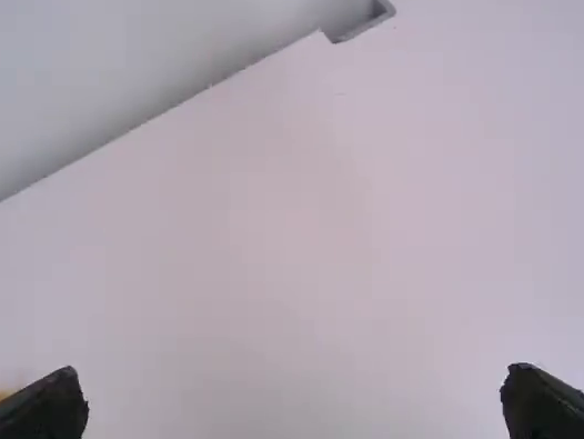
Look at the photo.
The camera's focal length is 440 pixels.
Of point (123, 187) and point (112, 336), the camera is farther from point (123, 187).
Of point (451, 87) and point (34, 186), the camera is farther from point (34, 186).
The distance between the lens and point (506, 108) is 325 millimeters.
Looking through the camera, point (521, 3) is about 368 millimeters away.
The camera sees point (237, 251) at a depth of 327 millimeters.
